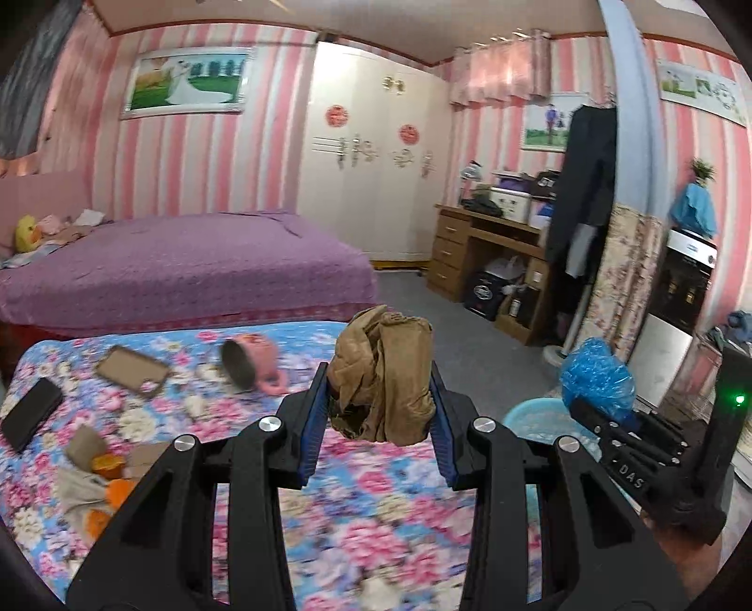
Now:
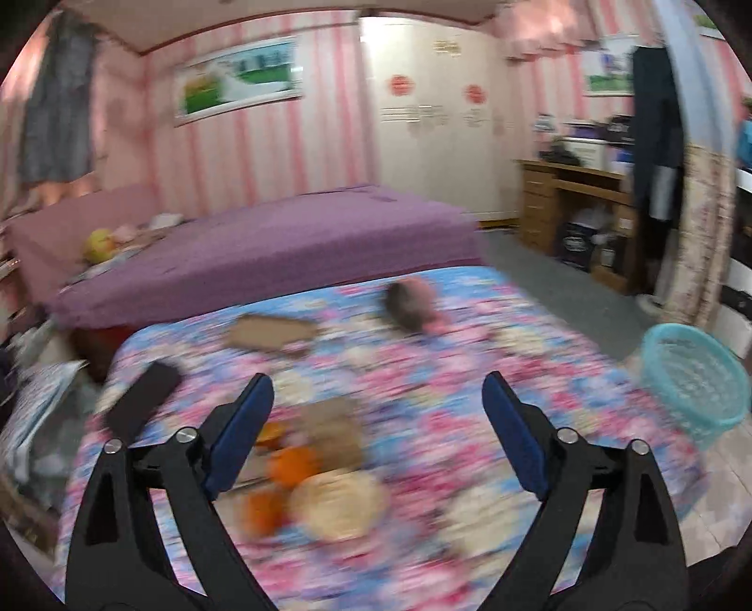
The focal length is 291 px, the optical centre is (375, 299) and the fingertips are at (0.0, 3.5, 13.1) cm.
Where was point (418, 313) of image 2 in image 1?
[253, 372]
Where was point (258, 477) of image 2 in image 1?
[95, 499]
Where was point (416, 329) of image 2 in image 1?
[249, 387]
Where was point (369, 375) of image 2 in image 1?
[197, 426]
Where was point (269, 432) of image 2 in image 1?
[111, 462]
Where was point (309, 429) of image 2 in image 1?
[135, 466]
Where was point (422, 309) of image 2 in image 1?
[259, 367]
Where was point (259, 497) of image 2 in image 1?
[94, 514]
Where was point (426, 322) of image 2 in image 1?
[262, 380]
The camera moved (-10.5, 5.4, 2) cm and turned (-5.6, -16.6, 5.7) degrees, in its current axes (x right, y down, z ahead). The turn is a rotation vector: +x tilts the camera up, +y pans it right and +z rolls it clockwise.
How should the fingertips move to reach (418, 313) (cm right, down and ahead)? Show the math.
In image 1: (253, 372)
Lens distortion: too large to triangulate
Estimated depth ≈ 38.5 cm
Right of the camera = (x - centre x) * depth / focal length = (418 - 375) * 38.5 / 291 = 5.7 cm
Down from the camera = (y - centre y) * depth / focal length = (313 - 299) * 38.5 / 291 = 1.9 cm
From the fingertips = (right, down, depth) - fingertips = (5.7, 1.9, 38.5) - (0.0, 3.5, 13.1) = (5.7, -1.6, 25.4) cm
Would the fingertips close on that exact spot? no
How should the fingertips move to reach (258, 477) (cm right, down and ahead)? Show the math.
In image 1: (95, 499)
Lens distortion: too large to triangulate
Estimated depth ≈ 19.3 cm
Right of the camera ≈ -9.6 cm
Down from the camera ≈ 14.7 cm
From the fingertips = (right, down, depth) - fingertips = (-9.6, 14.7, 19.3) - (0.0, 3.5, 13.1) = (-9.6, 11.2, 6.2) cm
Would the fingertips close on that exact spot? no
